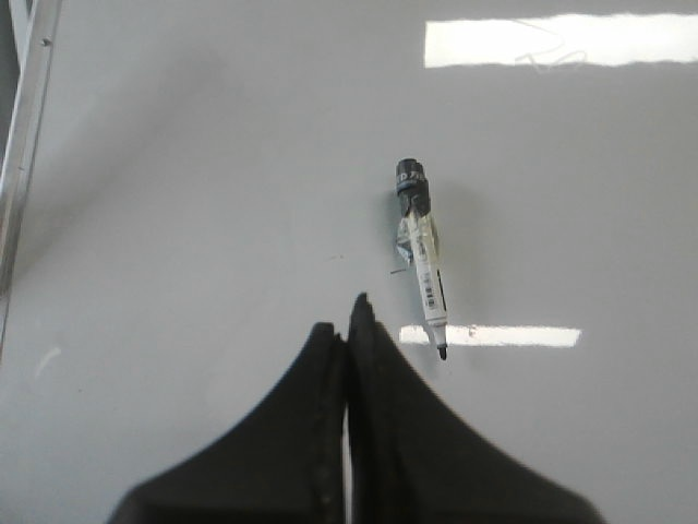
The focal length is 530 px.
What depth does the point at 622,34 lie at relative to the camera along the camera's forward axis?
42.5 cm

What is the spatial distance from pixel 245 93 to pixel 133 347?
20.6 centimetres

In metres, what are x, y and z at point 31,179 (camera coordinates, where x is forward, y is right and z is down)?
(0.407, -0.240, -0.044)

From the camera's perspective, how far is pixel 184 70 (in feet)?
1.399

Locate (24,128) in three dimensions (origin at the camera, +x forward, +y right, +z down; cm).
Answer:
(41.9, -25.3, -8.5)

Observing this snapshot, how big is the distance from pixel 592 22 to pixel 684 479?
0.337 metres

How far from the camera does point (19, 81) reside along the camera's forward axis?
436 millimetres

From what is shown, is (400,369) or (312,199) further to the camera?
(312,199)

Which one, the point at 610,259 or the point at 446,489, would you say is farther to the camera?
the point at 610,259

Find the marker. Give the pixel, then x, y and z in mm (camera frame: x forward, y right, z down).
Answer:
(424, 257), at (360, 50, 13)

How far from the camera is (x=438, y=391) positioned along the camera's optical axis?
1.189 ft

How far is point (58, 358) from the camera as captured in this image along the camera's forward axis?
37.1 centimetres

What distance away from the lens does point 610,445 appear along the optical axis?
1.147ft

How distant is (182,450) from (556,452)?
24.4cm

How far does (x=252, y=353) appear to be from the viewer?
369 millimetres

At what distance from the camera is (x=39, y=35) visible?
0.441m

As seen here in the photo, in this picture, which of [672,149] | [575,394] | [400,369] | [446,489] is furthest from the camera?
[672,149]

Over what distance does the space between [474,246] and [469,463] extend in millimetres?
327
